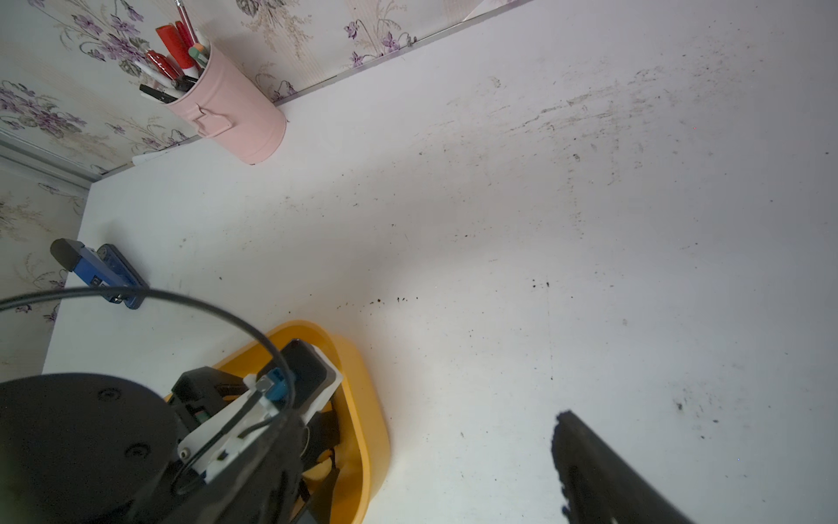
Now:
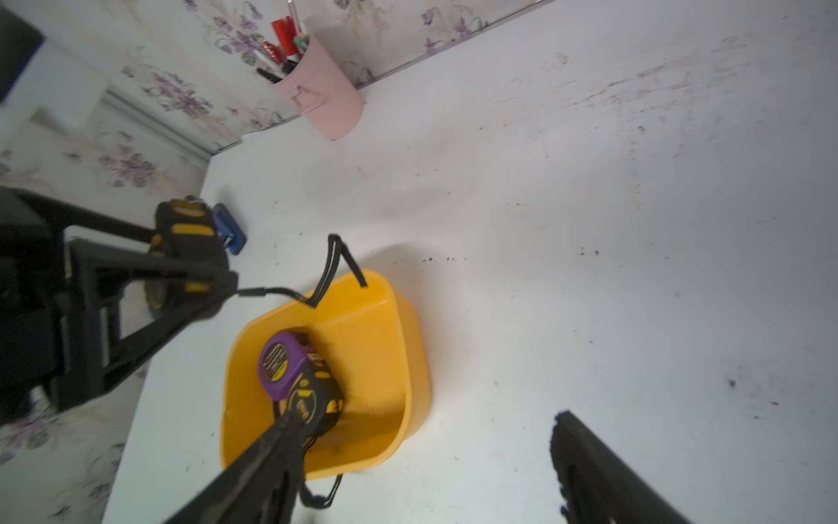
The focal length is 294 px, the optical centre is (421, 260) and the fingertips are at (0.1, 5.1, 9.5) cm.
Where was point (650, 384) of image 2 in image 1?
[610, 416]
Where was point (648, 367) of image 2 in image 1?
[607, 398]
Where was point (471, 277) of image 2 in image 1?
[425, 318]
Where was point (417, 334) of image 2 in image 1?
[371, 390]
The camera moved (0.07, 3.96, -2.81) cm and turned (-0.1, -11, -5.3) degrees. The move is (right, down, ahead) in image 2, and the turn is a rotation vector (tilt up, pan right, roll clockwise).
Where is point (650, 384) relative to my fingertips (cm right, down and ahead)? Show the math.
Match in image 1: (610, 416)
Lens distortion: small
Corrected for the turn = (610, 416) rotated by (0.1, 11, 5.3) degrees = (683, 462)
Parallax in y = 462 − 384 = 78 px
Pixels from centre = 462 − 260 = 202 px
Depth = (focal length × move down − pixels from centre × move ahead) / parallax = (294 × 3.96 − 202 × (-2.81)) / 78 = (1164.24 − (-567.62)) / 78 = 1731.86 / 78 = 22.2 cm
Right of the camera ≈ 17.3 cm
Down from the camera ≈ 8.8 cm
From the fingertips = (right, down, depth) − fingertips = (17.3, 8.8, 22.2) − (0.1, 5.1, 9.5) = (17.2, 3.7, 12.7) cm
Between the fingers? no
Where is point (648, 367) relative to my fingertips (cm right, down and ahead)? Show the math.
Match in image 1: (607, 398)
Lens distortion: small
Corrected for the turn = (607, 398) rotated by (0.1, 11, 5.3) degrees = (681, 441)
Parallax in y = 441 − 367 = 74 px
Pixels from centre = 441 − 260 = 181 px
Depth = (focal length × move down − pixels from centre × move ahead) / parallax = (294 × 3.96 − 181 × (-2.81)) / 74 = (1164.24 − (-508.61)) / 74 = 1672.85 / 74 = 22.6 cm
Right of the camera ≈ 17.5 cm
Down from the camera ≈ 7.7 cm
From the fingertips = (right, down, depth) − fingertips = (17.5, 7.7, 22.6) − (0.1, 5.1, 9.5) = (17.4, 2.6, 13.1) cm
Between the fingers? no
